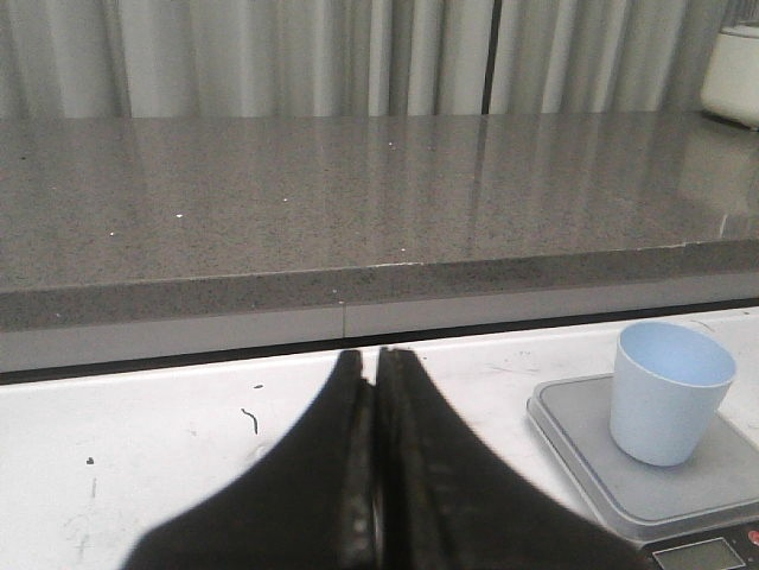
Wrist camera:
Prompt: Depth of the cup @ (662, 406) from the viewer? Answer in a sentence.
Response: The cup @ (662, 406) sits 387 mm from the camera.

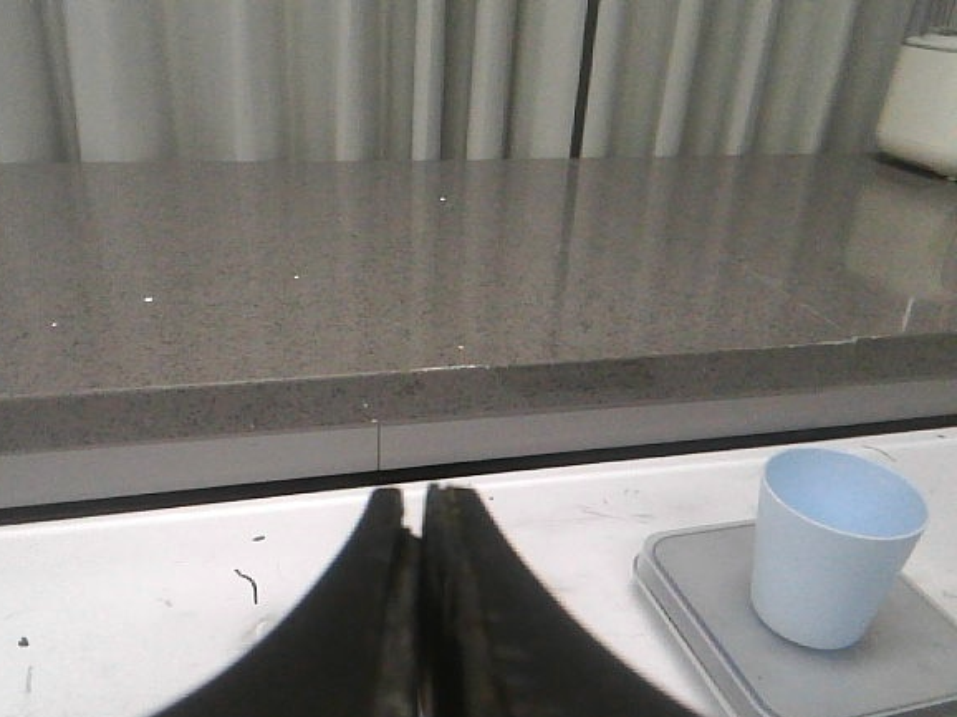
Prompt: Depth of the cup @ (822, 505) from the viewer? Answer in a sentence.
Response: The cup @ (822, 505) sits 426 mm from the camera.

